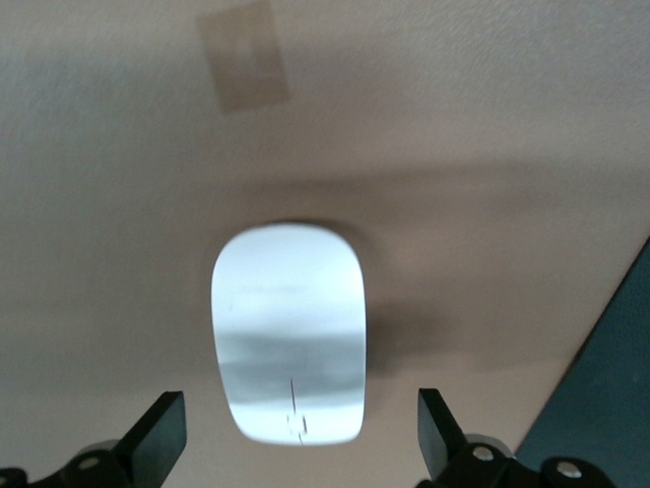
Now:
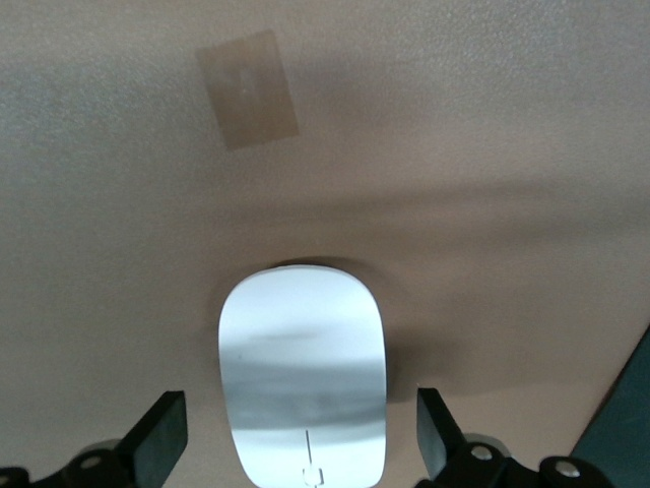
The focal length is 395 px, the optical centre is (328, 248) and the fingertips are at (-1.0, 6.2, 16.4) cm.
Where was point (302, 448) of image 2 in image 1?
[287, 400]
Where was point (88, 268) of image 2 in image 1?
[92, 223]
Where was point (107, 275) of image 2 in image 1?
[109, 230]
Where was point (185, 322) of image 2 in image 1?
[180, 276]
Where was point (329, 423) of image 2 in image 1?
[314, 386]
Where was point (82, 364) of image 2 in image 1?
[84, 316]
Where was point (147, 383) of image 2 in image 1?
[145, 335]
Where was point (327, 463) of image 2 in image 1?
[311, 418]
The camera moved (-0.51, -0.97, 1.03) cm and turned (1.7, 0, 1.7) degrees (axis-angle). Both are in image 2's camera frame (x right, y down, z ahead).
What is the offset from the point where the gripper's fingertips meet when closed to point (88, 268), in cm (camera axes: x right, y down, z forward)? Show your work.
In image 1: (92, 223)
Lens distortion: small
With the camera's turn undone = (92, 223) rotated by (-1.7, 0, -1.7) degrees = (92, 242)
Parallax in y = 242 - 268 = -26 px
Pixels from centre = 242 - 248 = -6 px
Depth = (focal length × move down - pixels from centre × move ahead) / parallax = (395 × (-0.97) - (-6) × 1.03) / (-26) = (-383.15 - (-6.18)) / (-26) = -376.97 / (-26) = 14.5 cm
Right of the camera = (x - centre x) × depth / focal length = (88 - 328) × 14.5 / 395 = -8.8 cm
Down from the camera = (y - centre y) × depth / focal length = (268 - 248) × 14.5 / 395 = 0.7 cm
From the fingertips = (right, down, depth) - fingertips = (-8.8, 0.7, 14.5) - (-1.0, 6.2, 16.4) = (-7.8, -5.5, -1.9) cm
Would the fingertips close on that exact spot? no
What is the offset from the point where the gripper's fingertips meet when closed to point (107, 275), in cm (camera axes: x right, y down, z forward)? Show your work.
In image 1: (109, 230)
Lens distortion: small
With the camera's turn undone = (109, 230) rotated by (-1.7, 0, -1.7) degrees = (109, 248)
Parallax in y = 248 - 275 = -27 px
Pixels from centre = 248 - 248 = 0 px
Depth = (focal length × move down - pixels from centre × move ahead) / parallax = (395 × (-0.97) - 0 × 1.03) / (-27) = (-383.15 - 0) / (-27) = -383.15 / (-27) = 14.2 cm
Right of the camera = (x - centre x) × depth / focal length = (107 - 328) × 14.2 / 395 = -7.9 cm
Down from the camera = (y - centre y) × depth / focal length = (275 - 248) × 14.2 / 395 = 1.0 cm
From the fingertips = (right, down, depth) - fingertips = (-7.9, 1.0, 14.2) - (-1.0, 6.2, 16.4) = (-6.9, -5.2, -2.2) cm
Would the fingertips close on that exact spot? no
